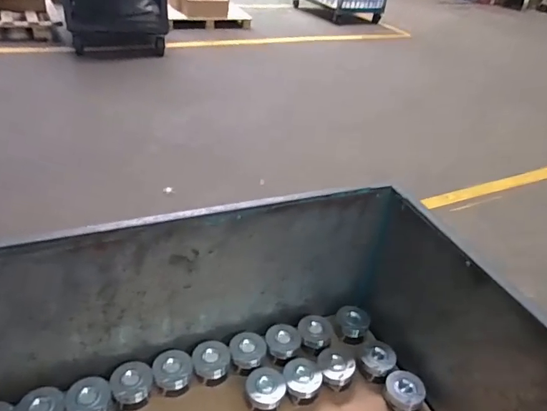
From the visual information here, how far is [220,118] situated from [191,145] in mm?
278

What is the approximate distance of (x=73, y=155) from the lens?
6.901ft

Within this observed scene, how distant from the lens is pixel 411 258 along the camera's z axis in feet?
2.897

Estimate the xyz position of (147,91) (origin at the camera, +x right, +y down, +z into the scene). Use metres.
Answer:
(-0.694, -0.626, 2.486)

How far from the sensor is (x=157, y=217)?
747mm

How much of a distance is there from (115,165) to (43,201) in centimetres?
34.6

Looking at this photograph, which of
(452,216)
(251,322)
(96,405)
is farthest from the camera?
(452,216)

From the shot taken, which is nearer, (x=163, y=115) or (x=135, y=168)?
(x=135, y=168)

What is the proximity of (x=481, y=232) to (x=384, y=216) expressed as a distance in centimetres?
157.1

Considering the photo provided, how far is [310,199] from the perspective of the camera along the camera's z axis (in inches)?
33.11

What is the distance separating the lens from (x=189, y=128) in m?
2.358

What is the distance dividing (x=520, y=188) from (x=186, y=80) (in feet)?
6.292

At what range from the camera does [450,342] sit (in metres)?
0.814

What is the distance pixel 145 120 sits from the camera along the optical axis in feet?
7.623

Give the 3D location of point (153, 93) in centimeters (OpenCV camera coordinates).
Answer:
(-66.6, -62.2, 249.7)

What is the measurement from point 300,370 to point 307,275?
0.197 m

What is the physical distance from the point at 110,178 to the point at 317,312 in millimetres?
1400

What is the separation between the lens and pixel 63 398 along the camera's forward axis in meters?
0.801

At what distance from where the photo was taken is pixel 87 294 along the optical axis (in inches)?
30.27

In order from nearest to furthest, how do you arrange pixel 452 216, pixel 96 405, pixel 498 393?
1. pixel 498 393
2. pixel 96 405
3. pixel 452 216

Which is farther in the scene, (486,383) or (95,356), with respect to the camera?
(95,356)

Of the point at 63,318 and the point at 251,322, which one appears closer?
the point at 63,318

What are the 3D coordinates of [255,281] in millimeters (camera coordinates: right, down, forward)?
(-36, 152, 898)
